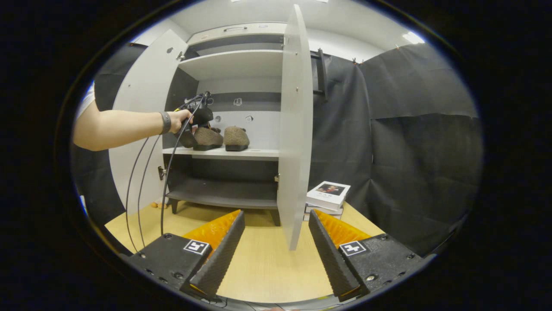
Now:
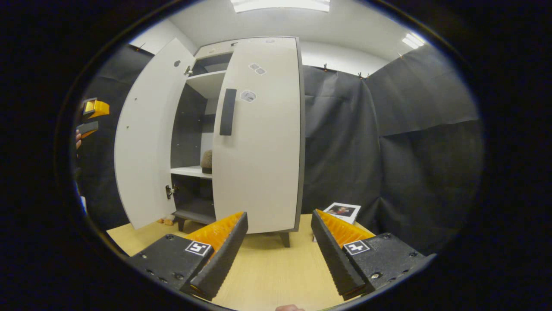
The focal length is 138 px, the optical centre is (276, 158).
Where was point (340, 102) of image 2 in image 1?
[333, 84]
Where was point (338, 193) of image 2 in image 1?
[329, 172]
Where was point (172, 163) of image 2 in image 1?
[164, 144]
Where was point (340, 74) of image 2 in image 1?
[333, 58]
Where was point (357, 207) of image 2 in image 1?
[346, 187]
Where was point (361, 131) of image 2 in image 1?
[352, 113]
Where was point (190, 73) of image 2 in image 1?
[182, 58]
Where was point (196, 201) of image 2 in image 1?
[189, 181]
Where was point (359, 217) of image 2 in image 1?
[349, 197]
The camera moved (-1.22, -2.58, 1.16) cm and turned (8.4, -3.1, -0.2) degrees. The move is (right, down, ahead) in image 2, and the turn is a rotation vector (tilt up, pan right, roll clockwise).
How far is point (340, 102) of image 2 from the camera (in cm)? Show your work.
Same point in image 1: (333, 84)
Lens distortion: too large to triangulate
Depth: about 89.9 cm
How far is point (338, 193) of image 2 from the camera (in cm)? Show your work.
Same point in image 1: (329, 172)
Lens distortion: too large to triangulate
Depth: about 93.2 cm
